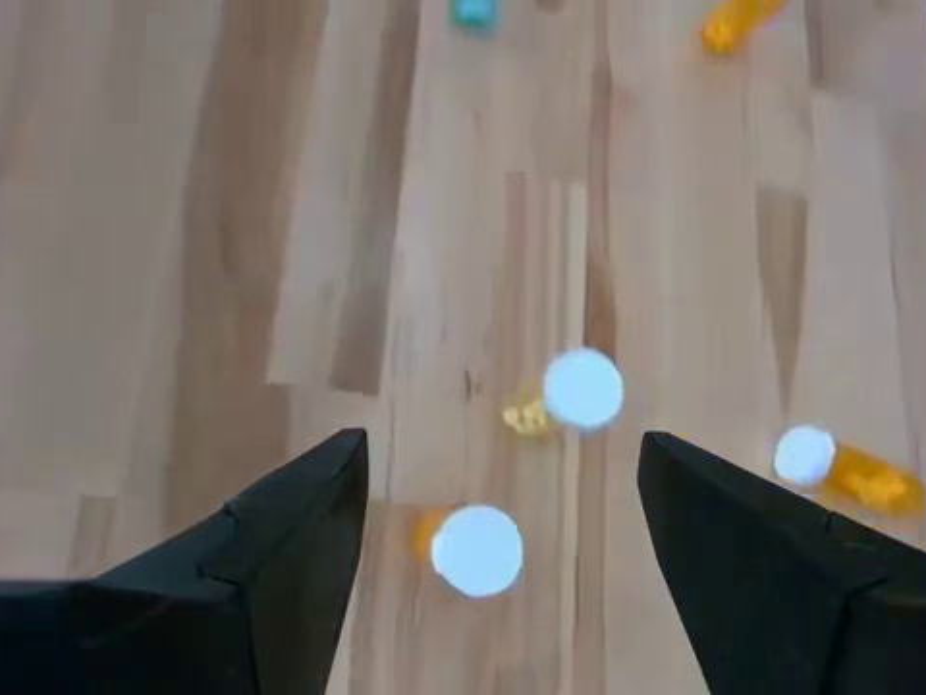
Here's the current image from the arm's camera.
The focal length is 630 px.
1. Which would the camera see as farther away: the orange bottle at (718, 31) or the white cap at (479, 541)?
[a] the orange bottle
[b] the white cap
a
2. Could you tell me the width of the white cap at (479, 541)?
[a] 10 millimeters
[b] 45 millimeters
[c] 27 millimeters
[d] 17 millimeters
c
